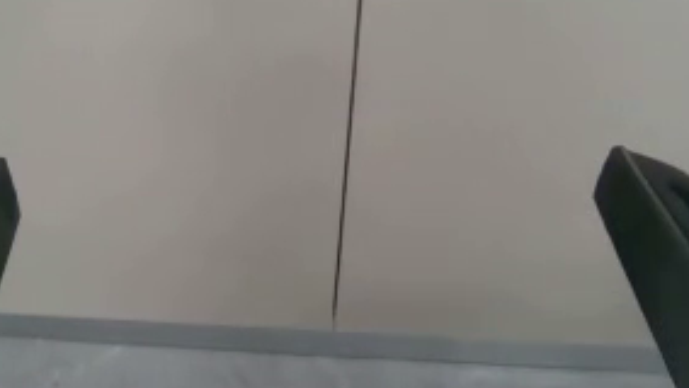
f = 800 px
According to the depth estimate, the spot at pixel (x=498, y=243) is 67.2 centimeters from the camera.
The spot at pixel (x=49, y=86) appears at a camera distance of 55.9 centimeters.
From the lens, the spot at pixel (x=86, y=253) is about 67.7 centimeters away.
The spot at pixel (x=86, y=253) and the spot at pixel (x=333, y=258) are 22.0 centimeters apart.
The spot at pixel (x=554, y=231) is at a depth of 66.3 centimeters.
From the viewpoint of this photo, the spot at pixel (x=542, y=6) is 52.3 centimeters away.
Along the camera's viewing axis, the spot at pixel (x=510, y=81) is 56.2 centimeters out.
